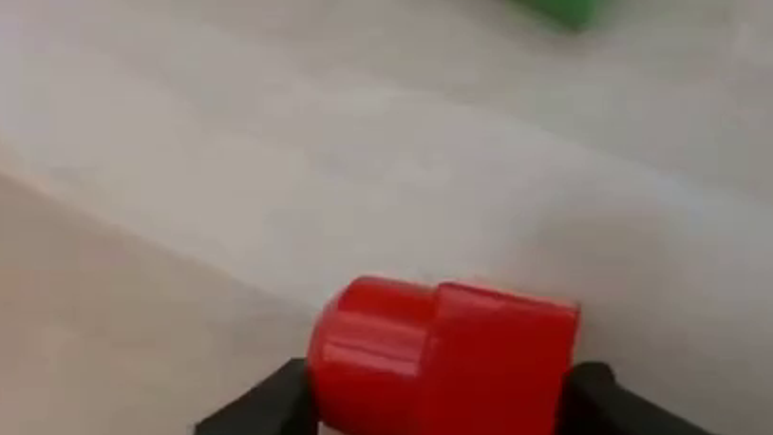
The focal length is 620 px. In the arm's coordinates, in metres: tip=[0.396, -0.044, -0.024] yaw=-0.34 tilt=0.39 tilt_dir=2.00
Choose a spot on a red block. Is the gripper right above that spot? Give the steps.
Red block: pixel (430, 430)
Spot straight below the gripper: (444, 380)
Gap right in the image: about 0.003 m
Gap up in the image: about 0.000 m
Image right, in the arm's axes = (cos(yaw), sin(yaw)) = (cos(-0.34), sin(-0.34)) = (0.943, -0.333)
Image up, in the arm's axes = (-sin(yaw), cos(yaw)) = (0.333, 0.943)
Move = gap right * image right + gap up * image up = 0.003 * (0.943, -0.333) + 0.000 * (0.333, 0.943) = (0.003, -0.001) m
New position = tip + move = (0.396, -0.044) + (0.003, -0.001) = (0.399, -0.045) m
Length of the move = sqrt(0.003^2 + (-0.001)^2) = 0.003 m
Lined up (within 0.02 m)? 0.003 < 0.02, so yes
